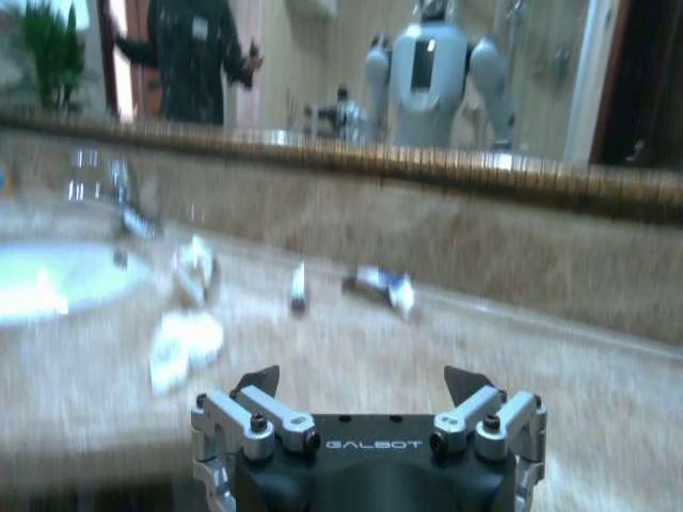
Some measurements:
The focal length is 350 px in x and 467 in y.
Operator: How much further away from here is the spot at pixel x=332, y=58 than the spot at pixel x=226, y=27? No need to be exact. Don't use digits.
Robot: one hundred centimetres
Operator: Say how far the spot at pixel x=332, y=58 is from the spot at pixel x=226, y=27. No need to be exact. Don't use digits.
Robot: one hundred sixteen centimetres
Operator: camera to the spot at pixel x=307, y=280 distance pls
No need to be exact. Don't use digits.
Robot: sixty-two centimetres
